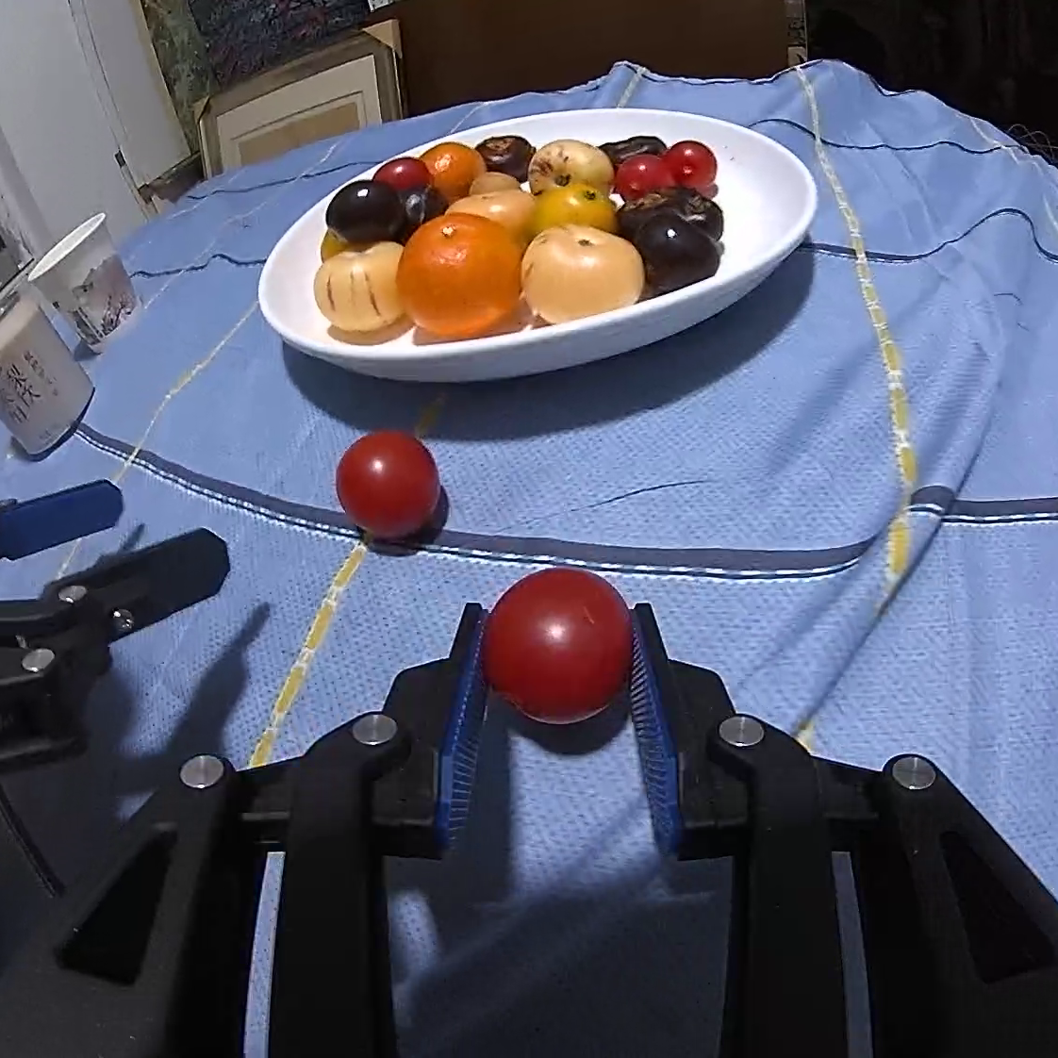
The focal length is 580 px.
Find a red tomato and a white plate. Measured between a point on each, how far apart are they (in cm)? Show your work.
Red tomato: at (557, 646), depth ≈ 10.3 cm
White plate: at (774, 206), depth ≈ 22.6 cm
Offset in the image plane ≈ 17.9 cm
Depth offset = 22.6 − 10.3 = 12.3 cm
Straight-line distance = √(offset in the image plane² + depth offset²) = √(17.9² + 12.3²) = 21.7 cm
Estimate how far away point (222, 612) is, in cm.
16.0
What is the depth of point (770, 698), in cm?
10.6
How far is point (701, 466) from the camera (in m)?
0.168
